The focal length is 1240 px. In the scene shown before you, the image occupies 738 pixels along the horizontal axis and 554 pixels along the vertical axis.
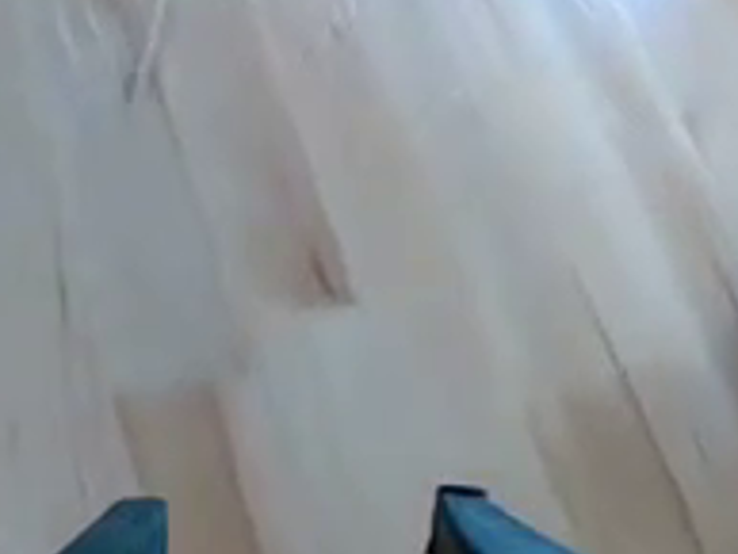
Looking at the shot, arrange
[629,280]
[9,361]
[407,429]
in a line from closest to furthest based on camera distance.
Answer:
[9,361], [407,429], [629,280]

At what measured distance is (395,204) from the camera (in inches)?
16.34

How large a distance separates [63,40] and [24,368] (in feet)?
0.387

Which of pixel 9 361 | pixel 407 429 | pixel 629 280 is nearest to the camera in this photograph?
pixel 9 361

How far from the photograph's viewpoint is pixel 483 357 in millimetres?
400

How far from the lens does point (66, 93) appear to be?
377 millimetres

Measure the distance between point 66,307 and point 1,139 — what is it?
57 millimetres

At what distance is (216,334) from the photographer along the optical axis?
0.358 m

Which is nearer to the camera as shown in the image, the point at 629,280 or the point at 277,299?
the point at 277,299

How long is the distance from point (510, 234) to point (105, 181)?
0.469 ft

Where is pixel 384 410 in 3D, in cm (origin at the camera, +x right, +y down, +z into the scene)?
(0.3, 4.0, 37.2)

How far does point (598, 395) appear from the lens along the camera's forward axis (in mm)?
414

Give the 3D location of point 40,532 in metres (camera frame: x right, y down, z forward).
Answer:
(-0.083, 0.065, 0.303)

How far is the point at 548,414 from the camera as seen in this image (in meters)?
0.400

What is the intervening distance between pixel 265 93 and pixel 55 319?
0.119 metres

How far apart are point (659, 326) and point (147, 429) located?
0.195 meters

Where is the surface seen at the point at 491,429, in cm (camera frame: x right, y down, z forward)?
(3.6, 4.7, 38.6)

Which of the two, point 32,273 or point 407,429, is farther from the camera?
point 407,429

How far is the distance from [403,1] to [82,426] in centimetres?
22.1

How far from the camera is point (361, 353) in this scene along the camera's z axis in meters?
0.378

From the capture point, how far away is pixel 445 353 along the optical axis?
1.293 feet

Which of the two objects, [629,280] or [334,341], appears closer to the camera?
[334,341]

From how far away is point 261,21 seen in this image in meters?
0.431
